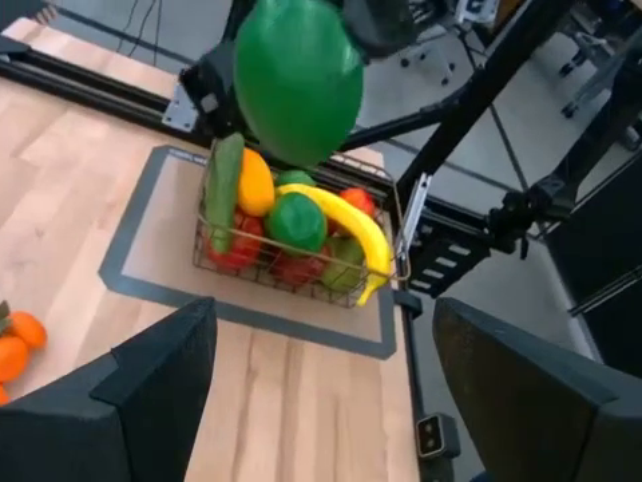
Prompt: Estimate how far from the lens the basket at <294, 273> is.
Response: 57.3cm

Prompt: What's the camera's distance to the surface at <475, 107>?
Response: 67.9cm

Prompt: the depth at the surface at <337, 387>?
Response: 55.7cm

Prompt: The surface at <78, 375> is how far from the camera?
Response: 6.4cm

